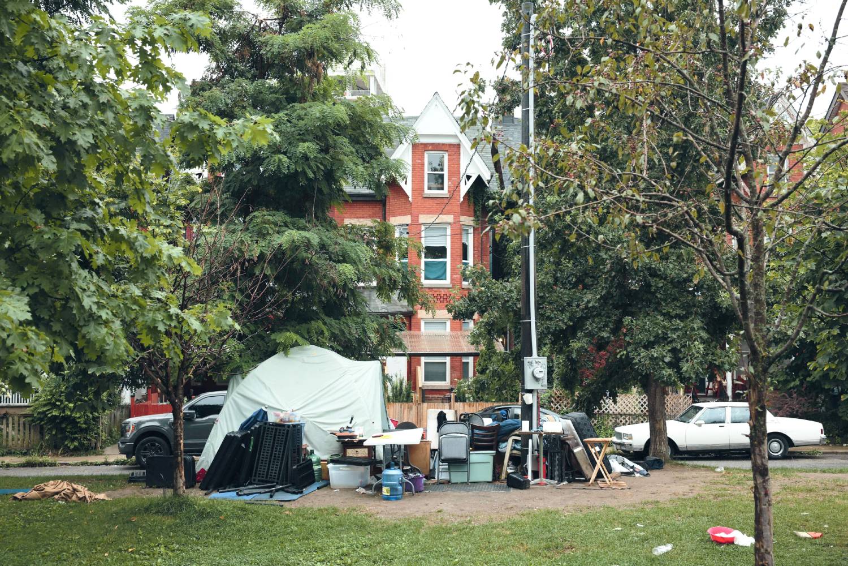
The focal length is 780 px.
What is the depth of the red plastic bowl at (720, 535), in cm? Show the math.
Edges: (707, 531), (734, 531)
Physical span ≈ 31.8 cm
Apparent span = 734 − 707 = 27 px
Depth = focal length × physical span ÷ apparent span = 780 × 31.8 ÷ 27 = 918.7 cm
